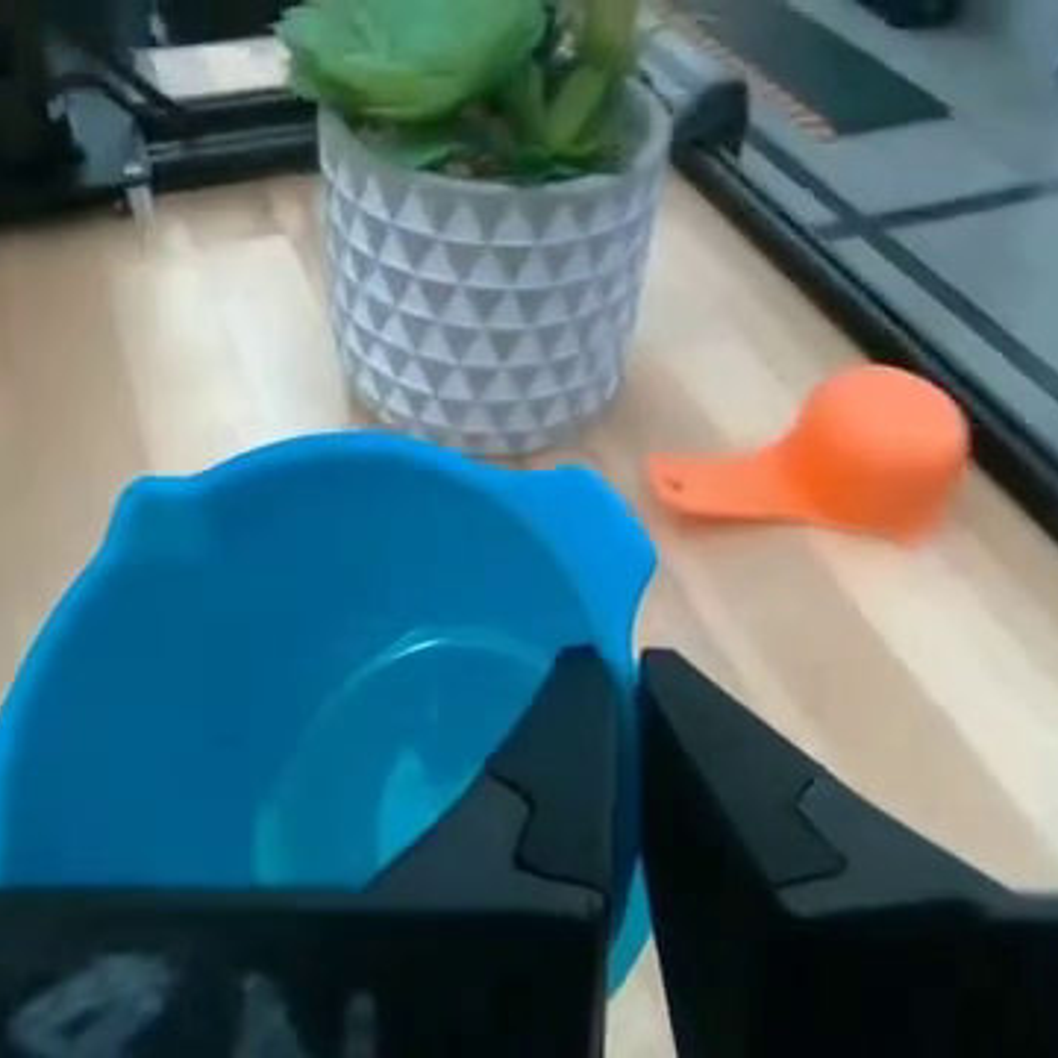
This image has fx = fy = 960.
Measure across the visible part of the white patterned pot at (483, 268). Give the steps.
Real span ~ 12.3 cm
Opposite edges: (331, 289), (642, 268)
Span in the image = sqrt((642 - 331)**2 + (289 - 268)**2) = 312 px
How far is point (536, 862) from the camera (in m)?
0.06
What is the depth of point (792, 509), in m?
0.40
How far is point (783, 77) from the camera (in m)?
2.70
